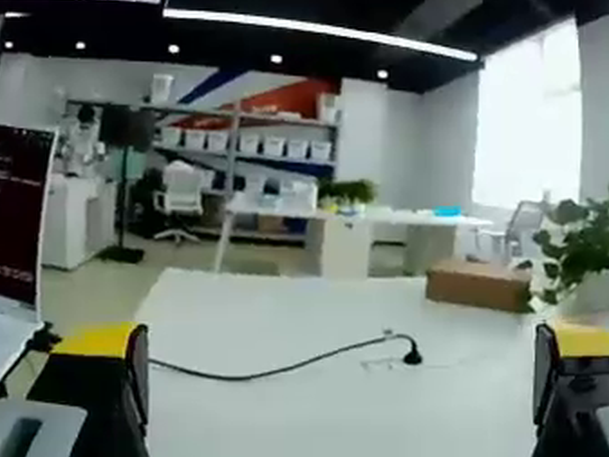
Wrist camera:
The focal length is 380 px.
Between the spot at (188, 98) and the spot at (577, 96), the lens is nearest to the spot at (577, 96).
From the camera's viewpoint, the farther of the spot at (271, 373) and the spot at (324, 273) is the spot at (324, 273).
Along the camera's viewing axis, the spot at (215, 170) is 5.47 meters out.
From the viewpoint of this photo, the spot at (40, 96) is 5.13 meters away.
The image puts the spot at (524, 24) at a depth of 3.05 meters.
